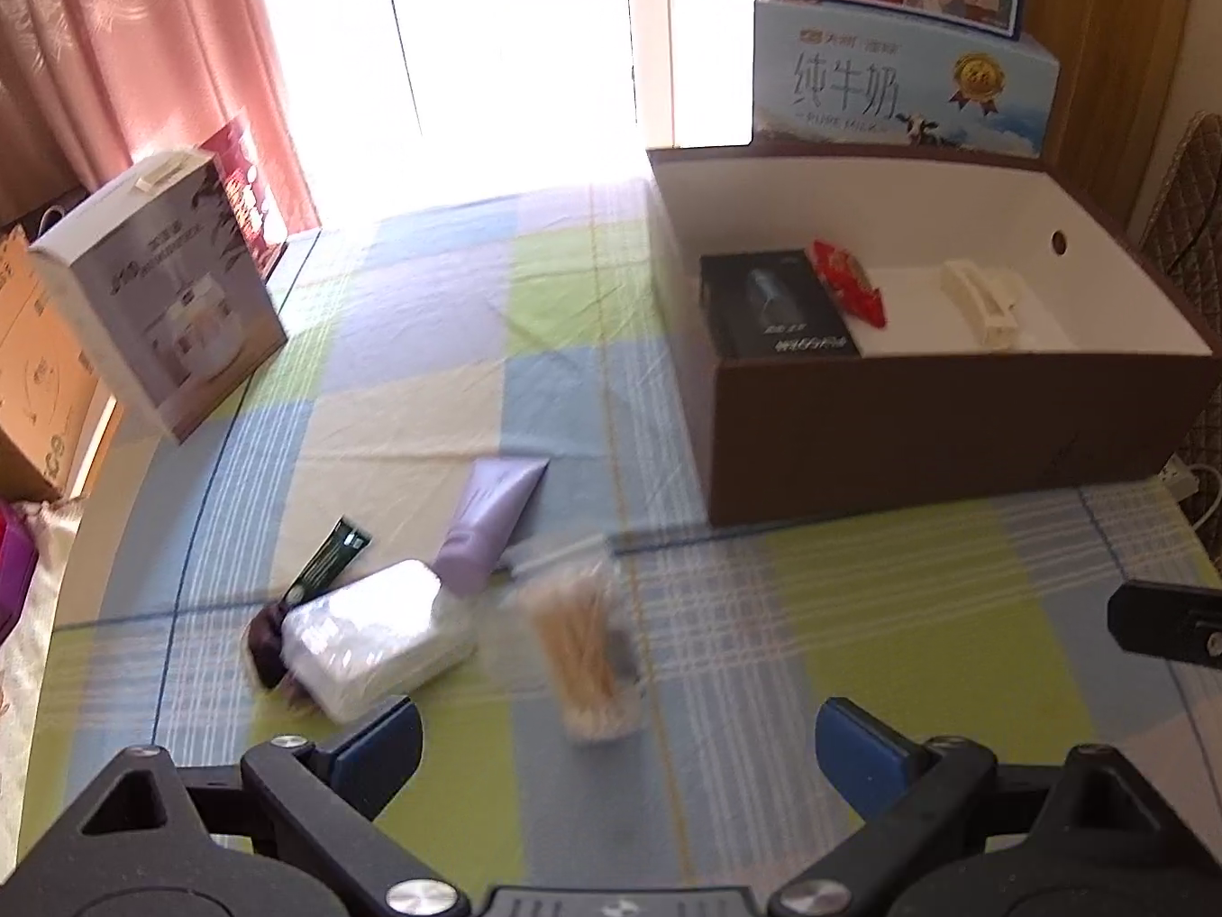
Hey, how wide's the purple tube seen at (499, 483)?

0.033 m wide.

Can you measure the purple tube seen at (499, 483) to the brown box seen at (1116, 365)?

Around 0.352 m.

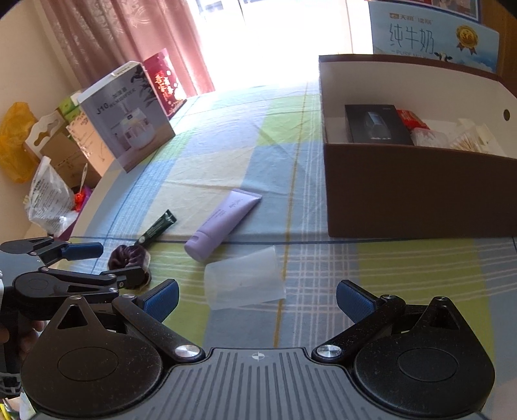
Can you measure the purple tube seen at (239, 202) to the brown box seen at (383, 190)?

Around 0.173 m.

